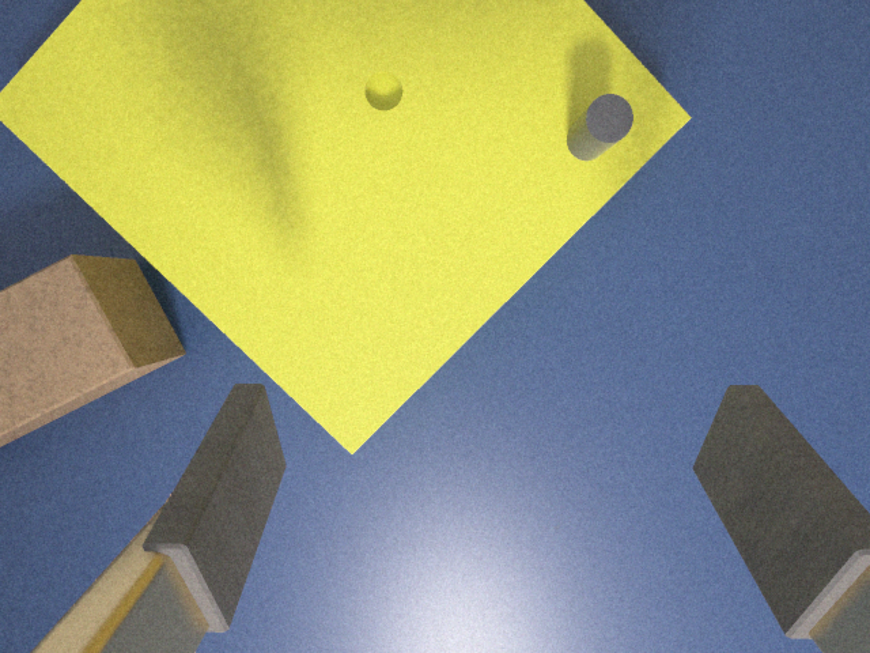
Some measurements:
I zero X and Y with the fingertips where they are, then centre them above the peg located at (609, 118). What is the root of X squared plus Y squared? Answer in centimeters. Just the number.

8

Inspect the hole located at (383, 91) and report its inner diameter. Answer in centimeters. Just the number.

1

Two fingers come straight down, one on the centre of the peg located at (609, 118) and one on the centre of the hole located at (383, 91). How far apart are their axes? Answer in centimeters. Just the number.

6

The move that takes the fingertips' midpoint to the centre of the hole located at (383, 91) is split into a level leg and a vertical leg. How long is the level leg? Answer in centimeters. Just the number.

9

